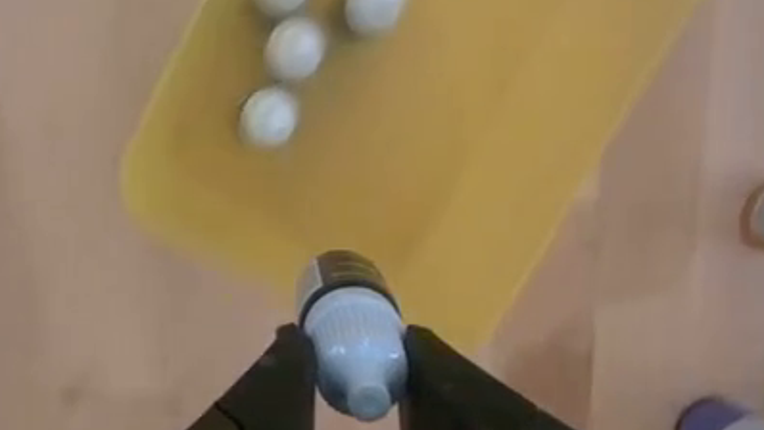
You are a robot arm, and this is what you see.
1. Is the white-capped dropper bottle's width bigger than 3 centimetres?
No.
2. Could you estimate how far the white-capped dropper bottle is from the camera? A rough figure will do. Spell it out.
Ten centimetres.
